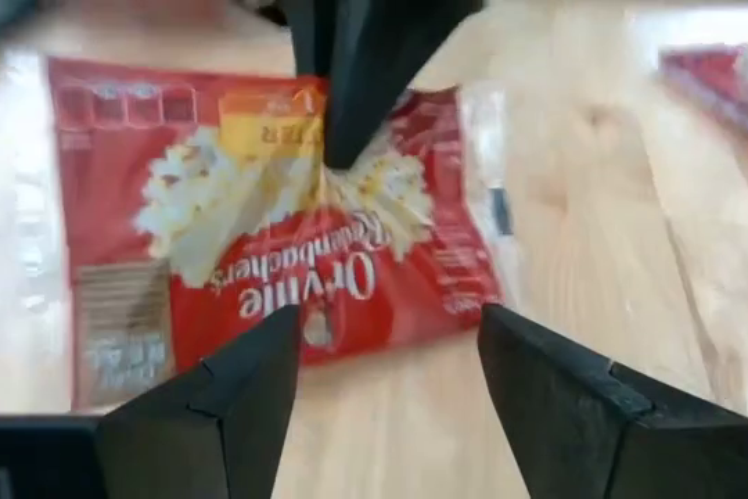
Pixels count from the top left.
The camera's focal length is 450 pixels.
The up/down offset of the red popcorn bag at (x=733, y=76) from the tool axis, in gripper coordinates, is 64 mm up.
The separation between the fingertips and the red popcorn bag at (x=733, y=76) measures 311 mm.
